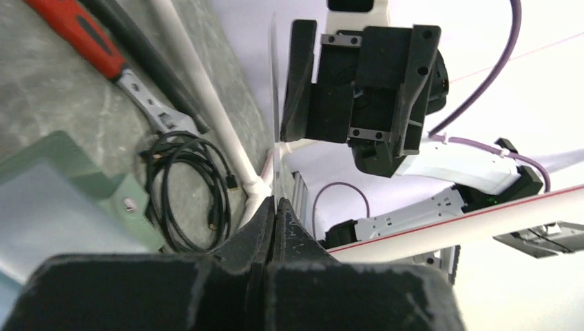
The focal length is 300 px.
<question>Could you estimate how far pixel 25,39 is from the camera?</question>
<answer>Maybe 22.4 centimetres.</answer>
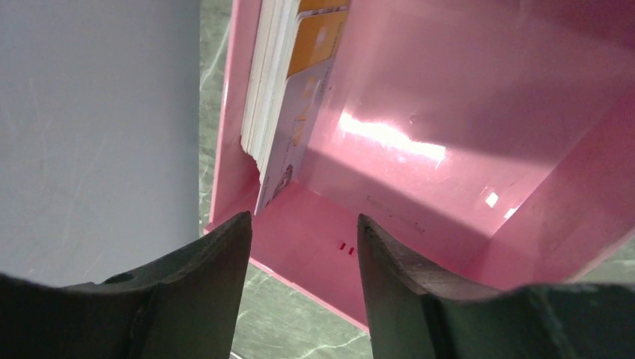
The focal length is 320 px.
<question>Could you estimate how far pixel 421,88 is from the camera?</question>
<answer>Maybe 16.8 centimetres.</answer>
